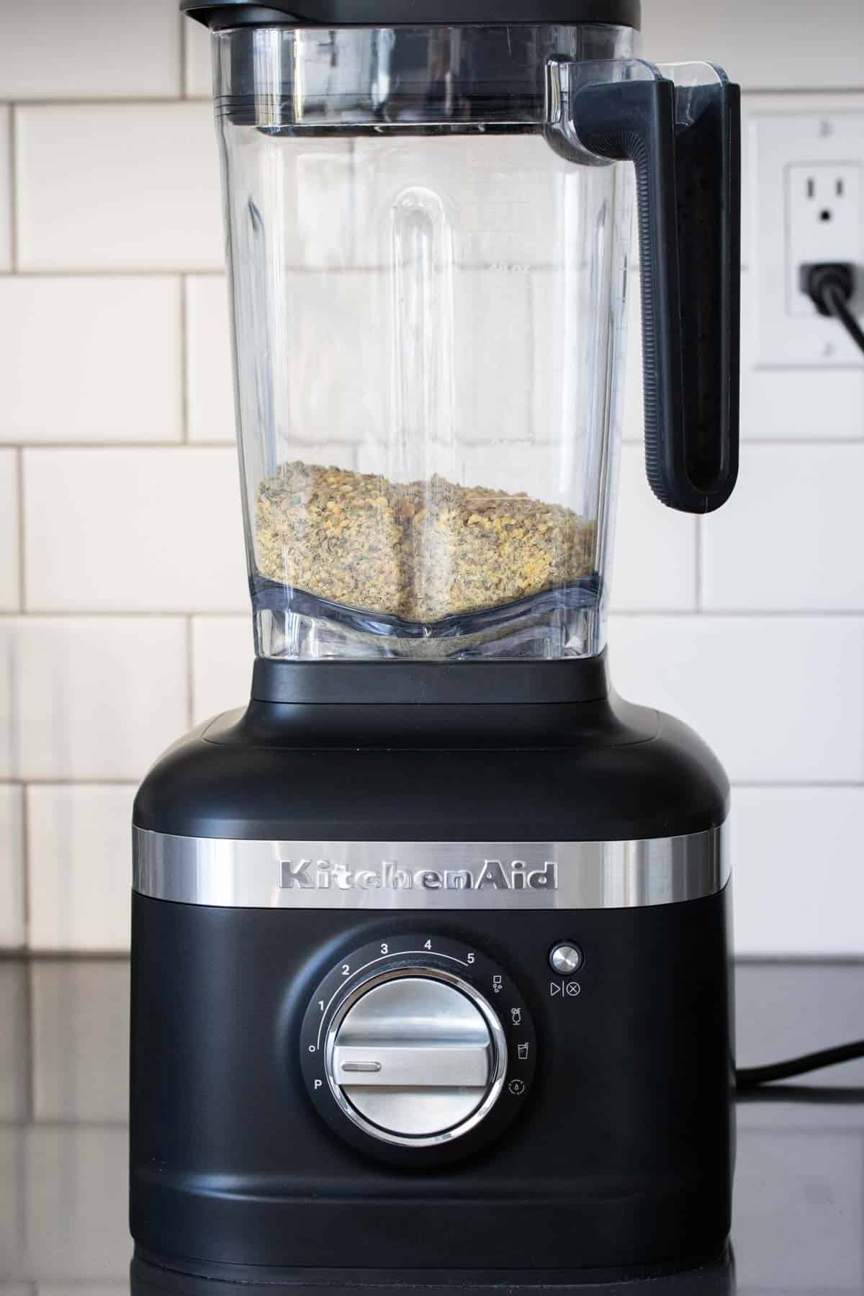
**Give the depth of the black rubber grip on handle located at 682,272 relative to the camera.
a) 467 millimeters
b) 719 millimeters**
b

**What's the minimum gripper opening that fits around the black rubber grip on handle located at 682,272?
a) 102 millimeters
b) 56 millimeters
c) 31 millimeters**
c

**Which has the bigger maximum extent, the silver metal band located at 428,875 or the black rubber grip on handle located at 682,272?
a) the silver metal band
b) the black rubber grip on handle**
a

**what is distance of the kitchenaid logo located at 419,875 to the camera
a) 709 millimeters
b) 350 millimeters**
a

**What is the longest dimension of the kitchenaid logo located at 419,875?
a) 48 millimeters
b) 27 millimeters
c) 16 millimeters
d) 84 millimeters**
d

